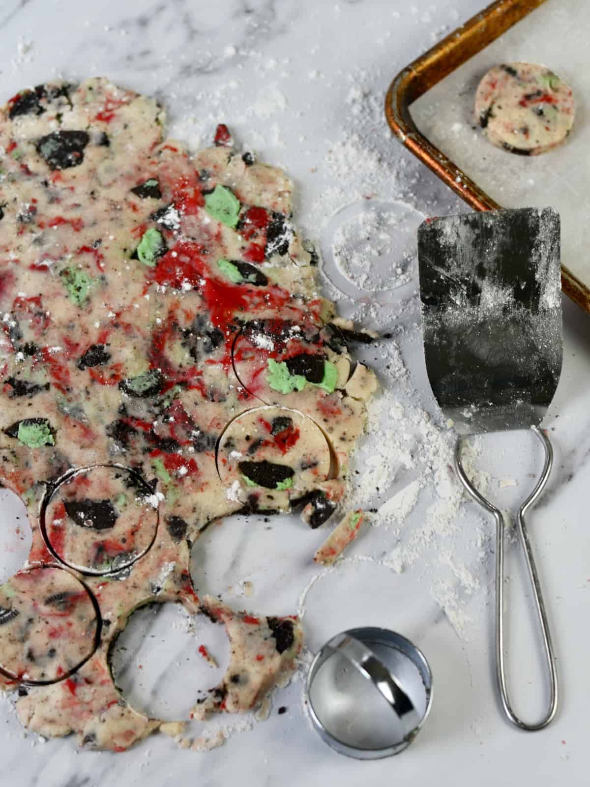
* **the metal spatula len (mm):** 256
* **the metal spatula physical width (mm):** 65
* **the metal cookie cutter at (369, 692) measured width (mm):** 60
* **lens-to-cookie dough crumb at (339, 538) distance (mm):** 639
